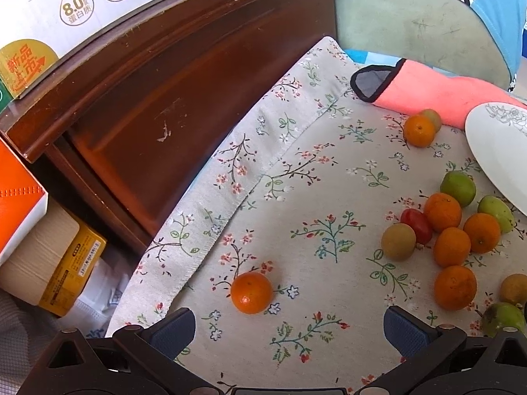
Tell me: the tangerine near (251, 293) or the pink cloth near (418, 87), which is nearer the camera?
The tangerine
the tangerine near (251, 293), width
30 mm
Checking: how far is the white plate from my camera right now?
239 mm
